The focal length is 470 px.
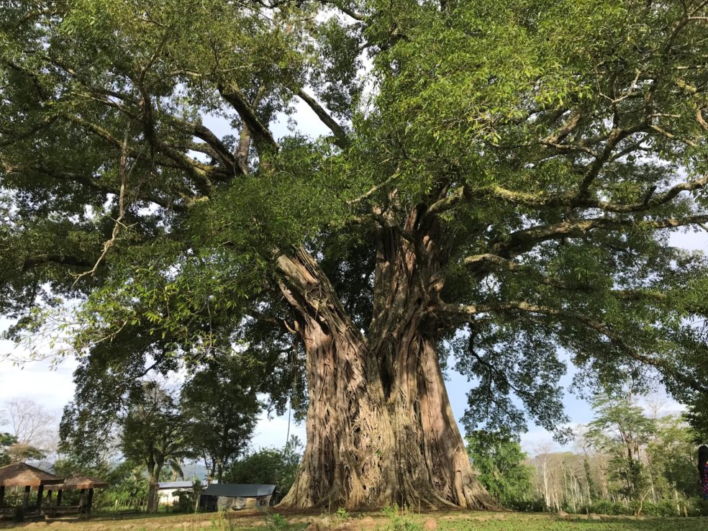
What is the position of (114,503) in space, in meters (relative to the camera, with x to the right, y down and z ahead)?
(-13.99, 13.87, 27.41)

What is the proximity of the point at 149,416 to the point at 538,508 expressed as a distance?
17.4m

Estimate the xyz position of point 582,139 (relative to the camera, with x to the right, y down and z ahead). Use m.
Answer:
(4.46, -2.47, 9.08)

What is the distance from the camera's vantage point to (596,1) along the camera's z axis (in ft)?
17.8

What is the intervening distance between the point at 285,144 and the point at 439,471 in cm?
736

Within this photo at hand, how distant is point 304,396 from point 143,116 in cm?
976

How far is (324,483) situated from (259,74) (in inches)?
314

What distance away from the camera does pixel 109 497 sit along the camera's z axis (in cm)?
2754

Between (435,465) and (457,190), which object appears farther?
(435,465)

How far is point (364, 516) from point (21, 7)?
1025 centimetres

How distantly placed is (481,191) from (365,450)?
16.7 feet

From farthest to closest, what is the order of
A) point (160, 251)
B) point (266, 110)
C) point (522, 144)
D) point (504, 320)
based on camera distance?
1. point (266, 110)
2. point (504, 320)
3. point (160, 251)
4. point (522, 144)

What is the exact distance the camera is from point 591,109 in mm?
6880

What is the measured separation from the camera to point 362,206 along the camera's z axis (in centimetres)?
977

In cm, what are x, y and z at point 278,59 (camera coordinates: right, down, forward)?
(-140, -384, 868)

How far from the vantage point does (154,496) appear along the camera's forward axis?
2365 cm

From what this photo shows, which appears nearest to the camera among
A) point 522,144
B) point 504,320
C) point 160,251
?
point 522,144

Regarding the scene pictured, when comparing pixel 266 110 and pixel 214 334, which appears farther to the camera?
pixel 266 110

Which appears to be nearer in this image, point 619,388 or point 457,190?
point 457,190

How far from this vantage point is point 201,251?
682 cm

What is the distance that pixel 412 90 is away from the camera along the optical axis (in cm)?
633

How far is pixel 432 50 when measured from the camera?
6532 mm

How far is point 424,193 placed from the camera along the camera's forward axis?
334 inches
